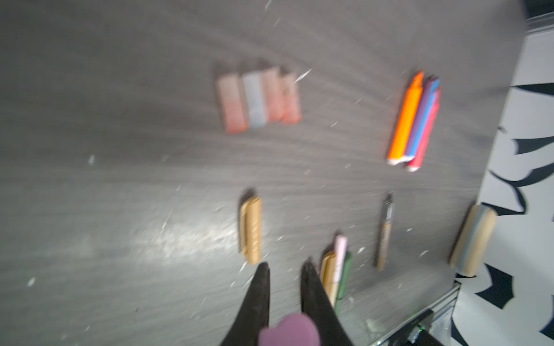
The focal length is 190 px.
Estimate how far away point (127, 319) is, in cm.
14.1
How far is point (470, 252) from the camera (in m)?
0.489
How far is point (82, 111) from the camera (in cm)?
10.9
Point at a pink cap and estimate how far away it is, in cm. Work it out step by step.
Location: (288, 329)
Opposite edges: (263, 329), (317, 329)
Size in pixels = 317 - 263 = 54 px
Actual size: about 1.6 cm
Distance from the camera = focal length * actual size / size in pixels = 190 * 1.6 / 54 = 5.6 cm
